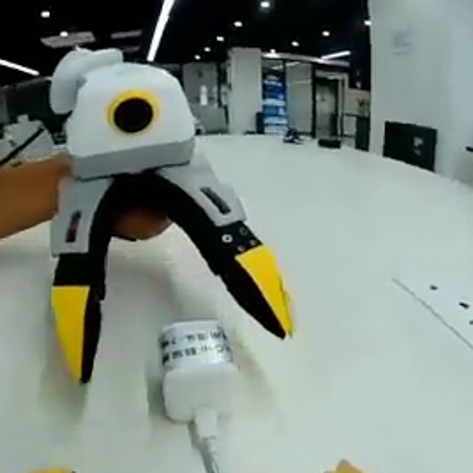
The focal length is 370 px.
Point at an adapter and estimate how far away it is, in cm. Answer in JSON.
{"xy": [195, 366], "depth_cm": 16.4}
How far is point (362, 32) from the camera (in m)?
2.795
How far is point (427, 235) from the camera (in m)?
0.415
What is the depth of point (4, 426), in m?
0.168
